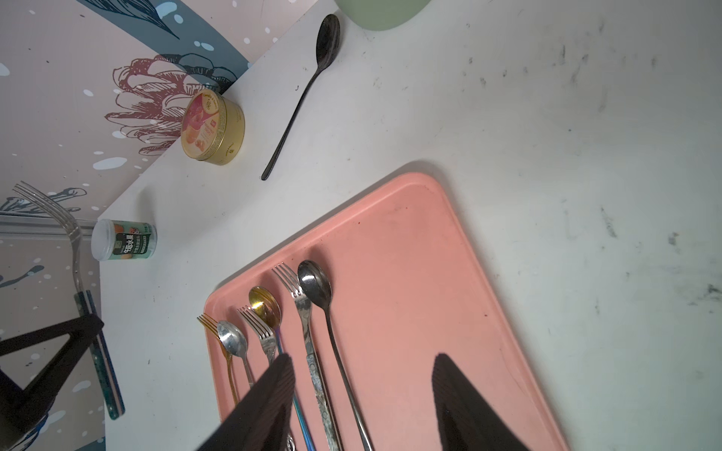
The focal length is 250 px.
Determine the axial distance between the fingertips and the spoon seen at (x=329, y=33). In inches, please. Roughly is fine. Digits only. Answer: 12
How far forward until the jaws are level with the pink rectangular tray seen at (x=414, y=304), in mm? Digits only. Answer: 125
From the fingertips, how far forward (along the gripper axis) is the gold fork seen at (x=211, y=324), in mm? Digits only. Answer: 202
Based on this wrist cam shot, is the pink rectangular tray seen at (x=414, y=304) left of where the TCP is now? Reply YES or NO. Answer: NO
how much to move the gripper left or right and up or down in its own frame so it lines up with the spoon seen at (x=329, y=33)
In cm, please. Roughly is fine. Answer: left by 4 / up by 14
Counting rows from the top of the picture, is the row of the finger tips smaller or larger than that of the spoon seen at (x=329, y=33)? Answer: larger
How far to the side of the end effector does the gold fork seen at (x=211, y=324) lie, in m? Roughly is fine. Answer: left by 0.22
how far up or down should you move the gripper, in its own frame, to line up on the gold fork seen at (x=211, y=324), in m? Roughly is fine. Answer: down by 0.20
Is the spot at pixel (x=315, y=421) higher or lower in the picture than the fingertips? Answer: lower
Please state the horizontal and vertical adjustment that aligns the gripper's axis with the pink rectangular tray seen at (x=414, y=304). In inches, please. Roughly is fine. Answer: right by 2 / down by 3
